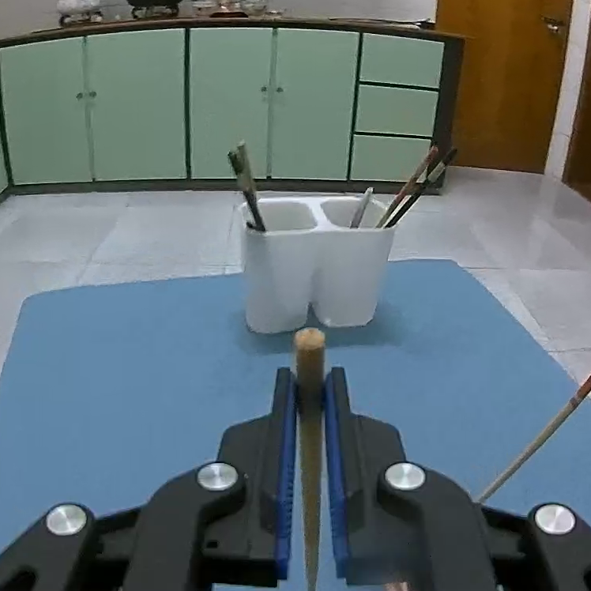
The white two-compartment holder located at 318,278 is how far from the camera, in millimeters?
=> About 492 millimeters from the camera.
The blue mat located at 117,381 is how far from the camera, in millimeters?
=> About 424 millimeters from the camera.
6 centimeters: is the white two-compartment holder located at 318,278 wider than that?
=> yes
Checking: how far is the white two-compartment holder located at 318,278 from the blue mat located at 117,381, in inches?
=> Roughly 8.8 inches.
